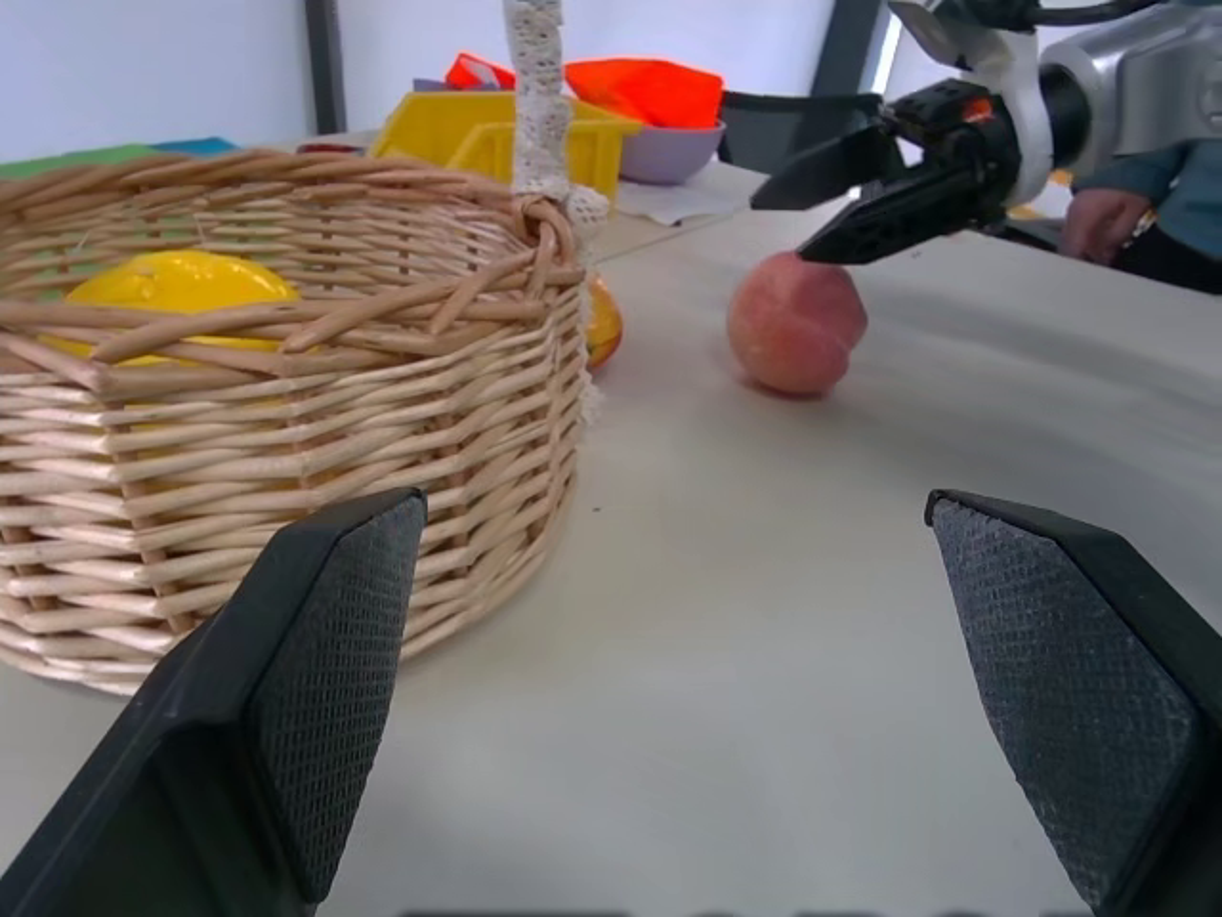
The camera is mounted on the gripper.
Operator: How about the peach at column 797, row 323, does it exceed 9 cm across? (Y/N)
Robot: N
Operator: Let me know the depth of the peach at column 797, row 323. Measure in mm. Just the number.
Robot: 341
